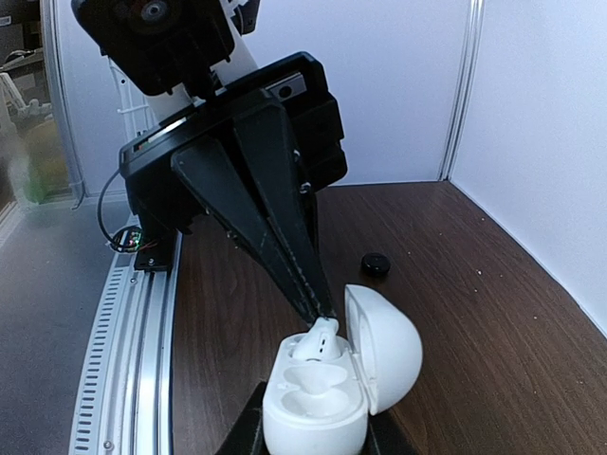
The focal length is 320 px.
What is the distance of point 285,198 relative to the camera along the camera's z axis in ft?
0.34

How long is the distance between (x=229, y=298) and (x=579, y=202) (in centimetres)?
67.0

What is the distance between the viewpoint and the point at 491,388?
1.121 feet

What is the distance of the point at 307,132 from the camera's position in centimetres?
15.3

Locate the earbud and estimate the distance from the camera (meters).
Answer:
[318, 339], 0.090 meters

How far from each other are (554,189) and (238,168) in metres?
0.69

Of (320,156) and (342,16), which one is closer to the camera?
(320,156)

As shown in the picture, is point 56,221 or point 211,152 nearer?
point 211,152

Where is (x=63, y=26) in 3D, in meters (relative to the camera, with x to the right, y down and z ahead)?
(-0.529, -0.430, 0.459)

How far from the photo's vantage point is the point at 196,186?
10.9cm

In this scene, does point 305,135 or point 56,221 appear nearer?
point 305,135

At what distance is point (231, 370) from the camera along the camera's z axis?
368mm

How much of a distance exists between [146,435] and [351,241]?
0.47 m

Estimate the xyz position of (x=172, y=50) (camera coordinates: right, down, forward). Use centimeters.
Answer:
(-4.0, -5.1, 7.9)

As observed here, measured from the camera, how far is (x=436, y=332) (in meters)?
0.43

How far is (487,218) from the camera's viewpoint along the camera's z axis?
27.73 inches

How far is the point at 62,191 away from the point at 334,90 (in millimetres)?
776

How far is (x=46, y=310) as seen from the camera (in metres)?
0.39
